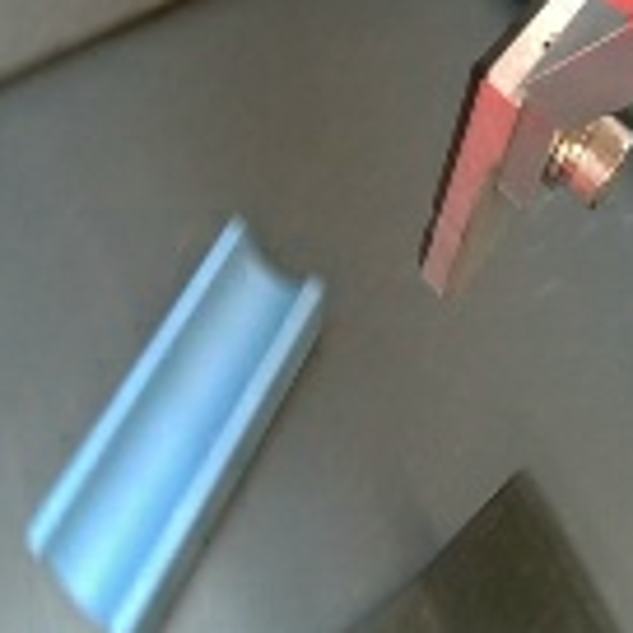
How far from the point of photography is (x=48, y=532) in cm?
20.5

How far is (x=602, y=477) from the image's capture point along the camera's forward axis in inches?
9.65

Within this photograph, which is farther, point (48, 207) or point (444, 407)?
point (48, 207)

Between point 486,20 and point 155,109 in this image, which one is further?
point 486,20

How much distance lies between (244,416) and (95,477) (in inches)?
1.82

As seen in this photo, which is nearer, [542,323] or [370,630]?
[370,630]

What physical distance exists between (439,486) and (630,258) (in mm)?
100

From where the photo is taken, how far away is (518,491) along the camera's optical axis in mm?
203

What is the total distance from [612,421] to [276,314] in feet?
0.367

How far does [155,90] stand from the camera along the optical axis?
0.297 m

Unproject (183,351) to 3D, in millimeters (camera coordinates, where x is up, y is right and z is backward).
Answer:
(-8, -43, -233)

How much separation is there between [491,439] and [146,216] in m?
0.136

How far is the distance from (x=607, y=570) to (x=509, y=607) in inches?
1.82

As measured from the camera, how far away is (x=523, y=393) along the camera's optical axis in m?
0.254

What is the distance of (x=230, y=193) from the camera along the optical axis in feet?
0.916

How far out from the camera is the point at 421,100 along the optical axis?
301 millimetres

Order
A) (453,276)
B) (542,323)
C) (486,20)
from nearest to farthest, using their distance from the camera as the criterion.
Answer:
(453,276)
(542,323)
(486,20)

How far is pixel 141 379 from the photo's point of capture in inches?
8.81

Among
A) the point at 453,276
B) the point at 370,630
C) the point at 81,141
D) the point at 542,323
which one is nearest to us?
the point at 453,276

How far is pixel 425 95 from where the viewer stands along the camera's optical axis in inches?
11.88

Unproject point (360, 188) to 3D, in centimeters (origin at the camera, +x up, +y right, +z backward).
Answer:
(3.7, 1.7, -28.3)

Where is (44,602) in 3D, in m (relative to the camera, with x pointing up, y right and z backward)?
(-0.065, -0.082, -0.219)

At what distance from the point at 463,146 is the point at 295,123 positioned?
0.180 meters
